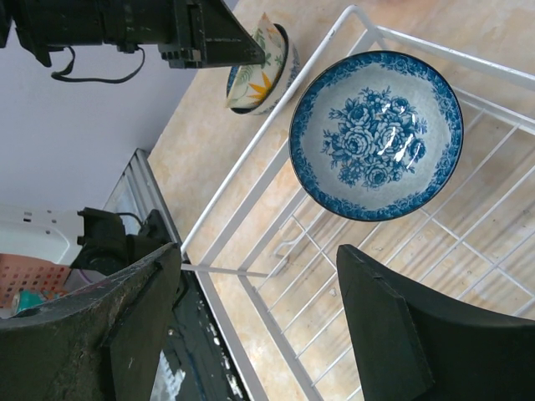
Give your best guess for how wide the blue rose bowl is.

approximately 11.6 cm

What's the distance to the blue rose bowl from the camera position?

approximately 26.9 cm

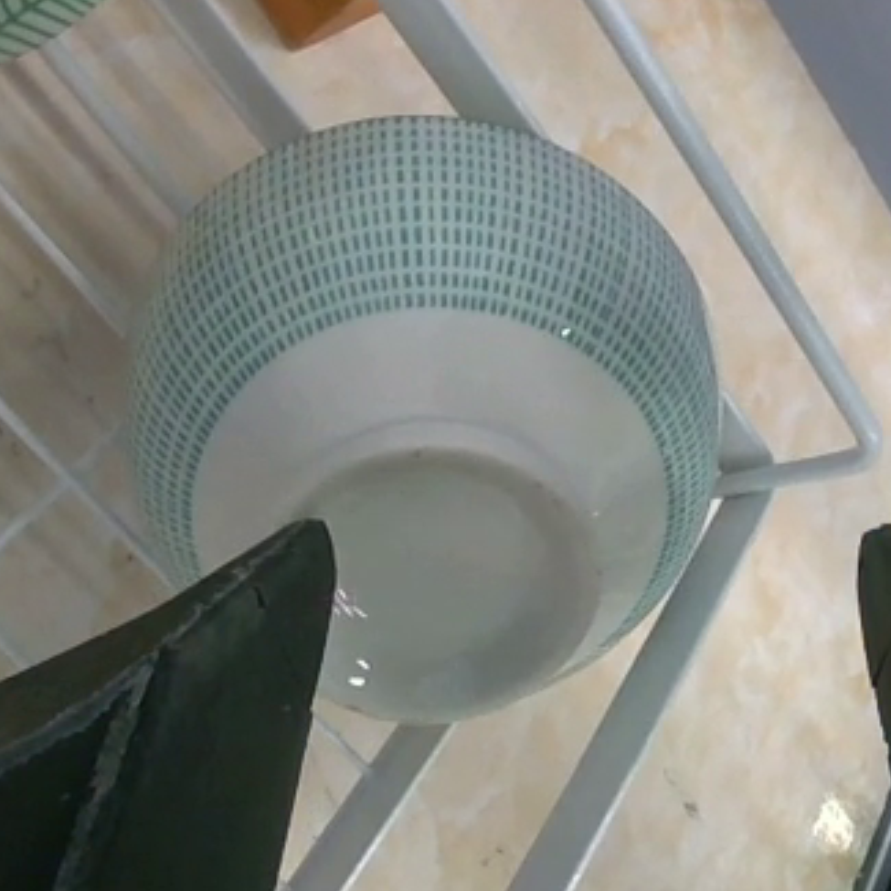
Give your best guess for how wide the green-patterned bowl is.

approximately 9.5 cm

What's the distance to the green-patterned bowl from the camera position?

approximately 15.1 cm

